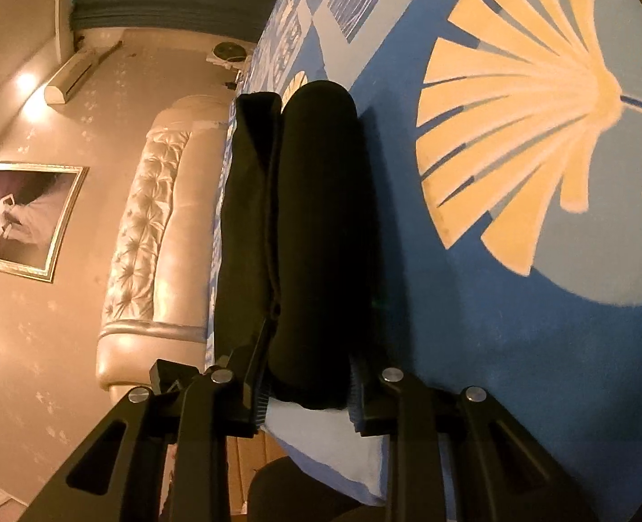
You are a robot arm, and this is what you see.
Please tell me the depth of the spot at pixel column 405, row 408 as seen from the camera. 6.4 centimetres or so.
Report the depth value at the spot at pixel column 175, row 110. The camera is 152.4 centimetres from the spot at pixel column 175, row 110.
Hey, which is nearer the camera, the spot at pixel column 243, row 121 or the spot at pixel column 161, row 411? The spot at pixel column 161, row 411 is closer to the camera.
In this picture, how far from the camera is the spot at pixel column 163, row 198? Somewhere near 131.7 centimetres.
